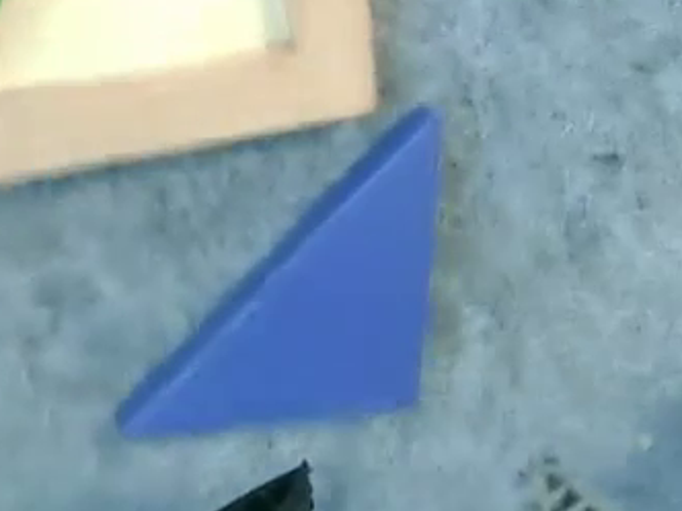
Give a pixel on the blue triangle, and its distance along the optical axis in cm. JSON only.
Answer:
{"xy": [315, 310], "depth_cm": 14.2}

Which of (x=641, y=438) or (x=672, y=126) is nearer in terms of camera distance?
(x=672, y=126)

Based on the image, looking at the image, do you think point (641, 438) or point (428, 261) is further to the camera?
point (641, 438)

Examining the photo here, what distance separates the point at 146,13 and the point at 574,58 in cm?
6.6

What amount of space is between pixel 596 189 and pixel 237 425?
0.07 meters

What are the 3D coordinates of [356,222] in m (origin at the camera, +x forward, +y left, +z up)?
(0.139, -0.002, 0.005)

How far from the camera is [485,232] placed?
0.508ft

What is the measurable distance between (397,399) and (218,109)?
2.26 inches

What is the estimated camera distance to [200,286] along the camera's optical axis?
0.478 feet

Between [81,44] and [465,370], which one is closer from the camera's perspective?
[81,44]

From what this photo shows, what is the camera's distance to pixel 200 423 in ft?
0.47

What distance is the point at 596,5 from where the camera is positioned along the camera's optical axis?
144 mm

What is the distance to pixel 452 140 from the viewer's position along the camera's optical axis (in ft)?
0.48

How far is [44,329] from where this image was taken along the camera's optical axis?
0.14 meters

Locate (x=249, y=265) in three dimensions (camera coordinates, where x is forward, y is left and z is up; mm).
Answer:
(147, 14, -2)

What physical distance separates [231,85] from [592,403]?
0.09 metres

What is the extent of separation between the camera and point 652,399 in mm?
178

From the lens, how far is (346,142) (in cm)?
14.3
